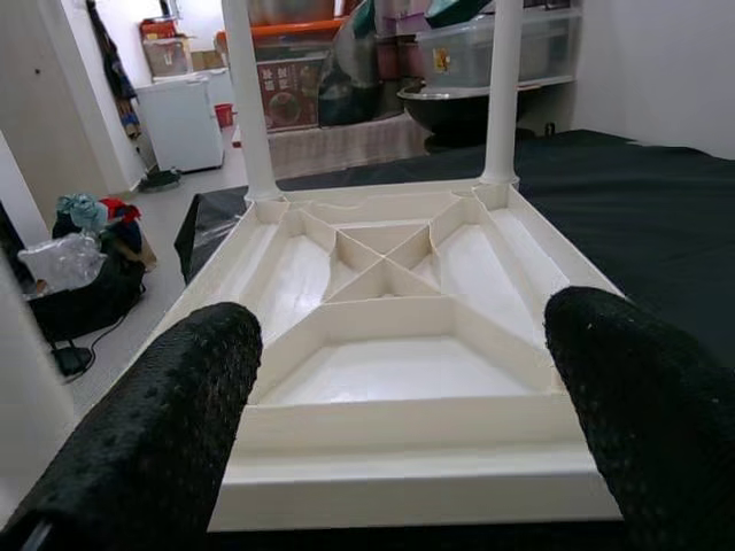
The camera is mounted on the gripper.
Q: Could you estimate how far the spot at pixel x=559, y=77 is from the camera? In m, please. Leave out the unit.
A: 1.025
Q: For my depth test, please say which of the spot at pixel x=275, y=295 and the spot at pixel x=598, y=84 is the farther object.
A: spot at pixel x=598, y=84
Q: Estimate how far from the lens the spot at pixel x=335, y=91 is. In m, please. Leave out the unit.
A: 1.299
Q: Report the point-to-point distance between the spot at pixel x=559, y=77 and the spot at pixel x=464, y=317. In m, please. Leave out the unit.
A: 0.917
Q: Give me the range from the camera to the spot at pixel x=340, y=268. In m, please. Leave out the unit.
A: 0.442
Q: In this picture, how far from the camera is the spot at pixel x=464, y=317? In m, please. Leave out the unit.
A: 0.311
Q: Find the real distance, not the image one, between the spot at pixel x=275, y=295 and the spot at pixel x=598, y=84. In m, please. Leave out the unit.
A: 0.887
Q: How far apart, point to point, are the spot at pixel x=137, y=481 and the spot at pixel x=340, y=268? In m, please. Leave out the unit.
A: 0.386
